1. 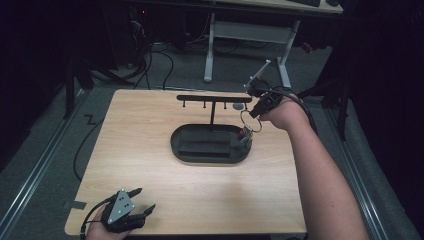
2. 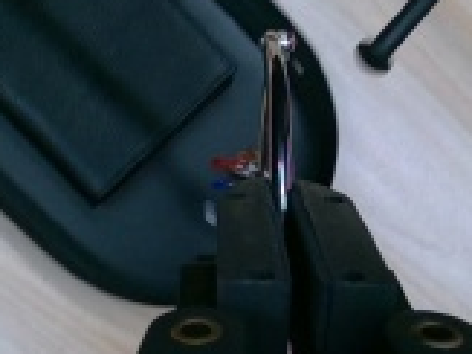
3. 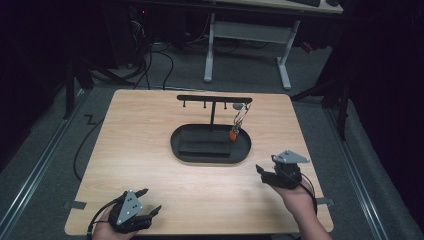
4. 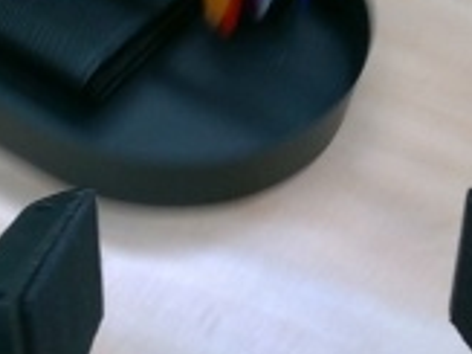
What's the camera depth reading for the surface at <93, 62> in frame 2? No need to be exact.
31 centimeters
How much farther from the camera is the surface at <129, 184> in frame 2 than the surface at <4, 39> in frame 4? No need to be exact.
8 centimeters
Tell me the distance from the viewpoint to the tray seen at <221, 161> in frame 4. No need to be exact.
20 centimeters
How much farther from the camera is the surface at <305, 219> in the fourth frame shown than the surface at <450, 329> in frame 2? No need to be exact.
15 centimeters
